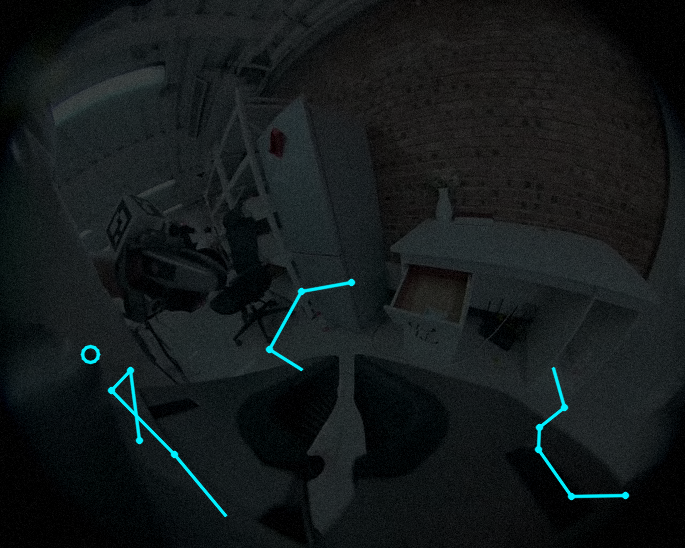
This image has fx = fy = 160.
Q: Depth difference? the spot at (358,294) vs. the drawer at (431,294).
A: By about 0.43 m.
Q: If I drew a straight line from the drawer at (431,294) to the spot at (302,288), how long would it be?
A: Somewhere around 1.09 m.
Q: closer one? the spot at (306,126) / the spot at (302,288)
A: The spot at (306,126) is nearer.
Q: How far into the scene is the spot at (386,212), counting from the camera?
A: Around 1.30 m.
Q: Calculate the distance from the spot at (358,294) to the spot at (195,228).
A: Somewhere around 7.21 m.
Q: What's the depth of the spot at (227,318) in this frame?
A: Maybe 1.87 m.
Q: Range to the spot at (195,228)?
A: I'd say 4.87 m.
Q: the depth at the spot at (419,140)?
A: Approximately 0.86 m.
